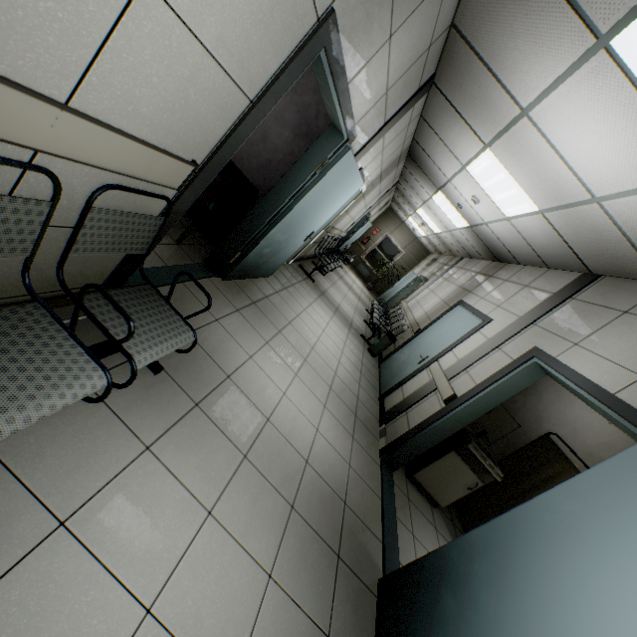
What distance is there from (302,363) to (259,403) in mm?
1280

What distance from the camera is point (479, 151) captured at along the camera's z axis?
4000 millimetres

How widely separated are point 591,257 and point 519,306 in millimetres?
1126

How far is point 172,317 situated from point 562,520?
2.54m

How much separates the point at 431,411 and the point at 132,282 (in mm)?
3537

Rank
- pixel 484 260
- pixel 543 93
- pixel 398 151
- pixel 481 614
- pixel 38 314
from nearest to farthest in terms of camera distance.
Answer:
1. pixel 38 314
2. pixel 481 614
3. pixel 543 93
4. pixel 398 151
5. pixel 484 260

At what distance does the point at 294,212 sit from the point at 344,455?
269 cm

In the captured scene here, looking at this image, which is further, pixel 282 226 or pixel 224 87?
pixel 282 226

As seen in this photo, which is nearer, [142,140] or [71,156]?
[71,156]

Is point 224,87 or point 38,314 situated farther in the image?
point 224,87

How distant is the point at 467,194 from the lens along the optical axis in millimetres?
5406

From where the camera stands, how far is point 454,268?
930cm

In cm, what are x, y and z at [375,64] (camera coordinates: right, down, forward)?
(42, -189, 236)

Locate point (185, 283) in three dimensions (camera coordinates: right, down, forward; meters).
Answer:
(-1.33, -0.35, 3.18)

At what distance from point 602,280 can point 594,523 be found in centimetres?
302

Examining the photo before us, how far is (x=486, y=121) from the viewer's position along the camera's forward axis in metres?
3.37

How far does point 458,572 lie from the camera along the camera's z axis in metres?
2.00

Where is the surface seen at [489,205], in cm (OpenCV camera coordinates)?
(265, -176, 495)

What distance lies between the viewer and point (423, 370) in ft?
16.8

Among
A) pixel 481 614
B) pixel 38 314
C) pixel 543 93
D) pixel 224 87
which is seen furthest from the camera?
pixel 543 93

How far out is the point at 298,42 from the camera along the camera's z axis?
5.17 ft

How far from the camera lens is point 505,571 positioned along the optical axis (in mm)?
1803

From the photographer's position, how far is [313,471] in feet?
8.99
